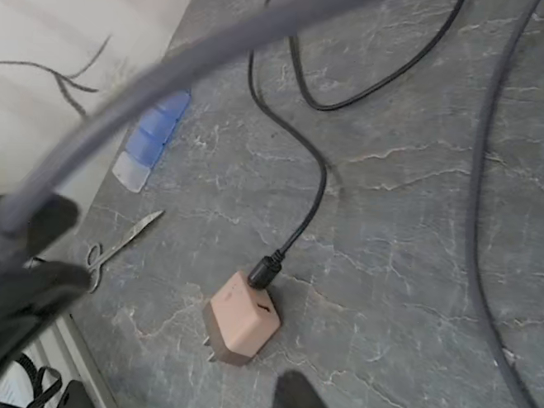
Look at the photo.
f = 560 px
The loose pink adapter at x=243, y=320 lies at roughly 40 centimeters from the camera.
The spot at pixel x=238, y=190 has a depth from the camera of 49 centimeters.
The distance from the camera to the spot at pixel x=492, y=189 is 35 centimeters.
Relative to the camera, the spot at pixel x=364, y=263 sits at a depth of 39 centimeters.
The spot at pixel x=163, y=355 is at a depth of 49 centimeters.
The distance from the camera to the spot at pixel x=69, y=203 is 12 centimeters.
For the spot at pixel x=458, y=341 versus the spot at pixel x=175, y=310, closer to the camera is the spot at pixel x=458, y=341.
